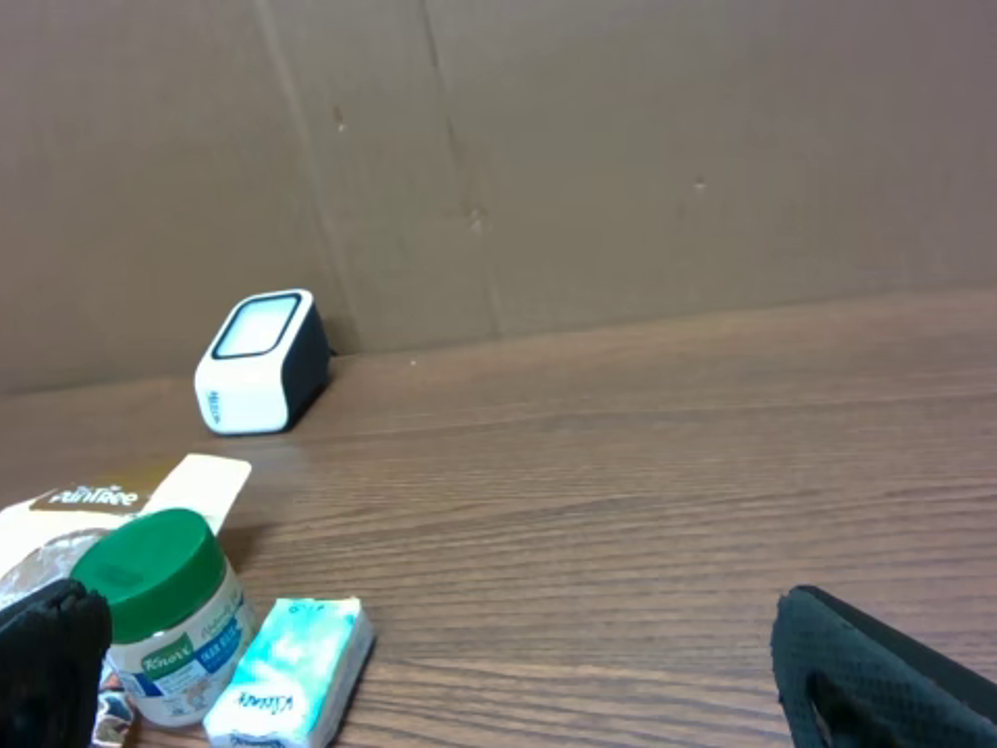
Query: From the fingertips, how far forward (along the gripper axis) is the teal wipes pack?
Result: 12.9 centimeters
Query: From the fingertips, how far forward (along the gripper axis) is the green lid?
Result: 16.7 centimeters
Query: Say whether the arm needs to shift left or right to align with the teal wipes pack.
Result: Left
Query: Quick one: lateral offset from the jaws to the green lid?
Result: Left by 13.5 centimeters
